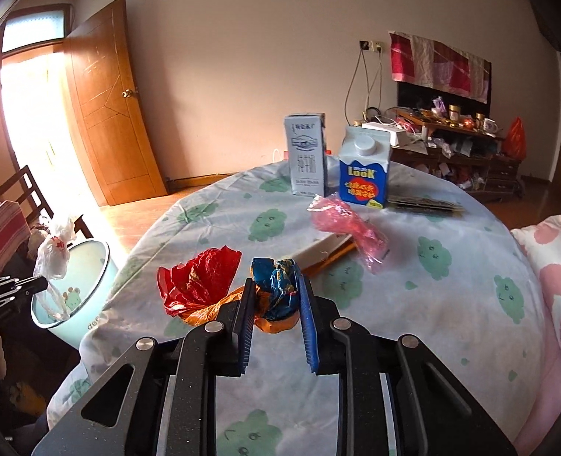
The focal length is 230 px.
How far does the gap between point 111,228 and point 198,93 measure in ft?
4.359

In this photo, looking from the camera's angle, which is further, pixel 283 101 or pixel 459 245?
pixel 283 101

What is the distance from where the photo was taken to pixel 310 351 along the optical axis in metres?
0.071

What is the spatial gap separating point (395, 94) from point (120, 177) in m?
2.426

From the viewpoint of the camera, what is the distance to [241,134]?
162.9cm

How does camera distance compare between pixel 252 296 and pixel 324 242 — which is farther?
pixel 324 242

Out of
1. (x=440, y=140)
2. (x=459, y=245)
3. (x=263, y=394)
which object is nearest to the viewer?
(x=263, y=394)

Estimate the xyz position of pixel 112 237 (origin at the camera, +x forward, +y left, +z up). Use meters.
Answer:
(1.447, 1.322, -0.076)

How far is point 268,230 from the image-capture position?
305mm

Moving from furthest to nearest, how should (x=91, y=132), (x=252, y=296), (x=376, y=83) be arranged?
(x=91, y=132), (x=376, y=83), (x=252, y=296)

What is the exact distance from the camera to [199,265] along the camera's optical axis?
0.171 m

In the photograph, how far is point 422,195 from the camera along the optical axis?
1.071ft

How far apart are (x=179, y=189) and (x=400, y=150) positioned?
5.813 feet

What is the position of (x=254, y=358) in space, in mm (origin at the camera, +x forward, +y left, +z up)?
(170, 22, -110)

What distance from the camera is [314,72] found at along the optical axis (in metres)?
1.303

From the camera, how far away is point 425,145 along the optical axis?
110.0 centimetres

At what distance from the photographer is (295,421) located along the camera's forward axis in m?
0.120

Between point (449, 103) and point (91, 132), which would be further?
point (91, 132)

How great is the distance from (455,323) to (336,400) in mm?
133

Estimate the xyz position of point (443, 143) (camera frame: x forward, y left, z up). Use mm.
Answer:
(1102, -1040, 531)

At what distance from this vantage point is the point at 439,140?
1116 mm

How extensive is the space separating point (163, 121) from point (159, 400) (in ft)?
6.484

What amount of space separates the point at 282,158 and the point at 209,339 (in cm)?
155.8
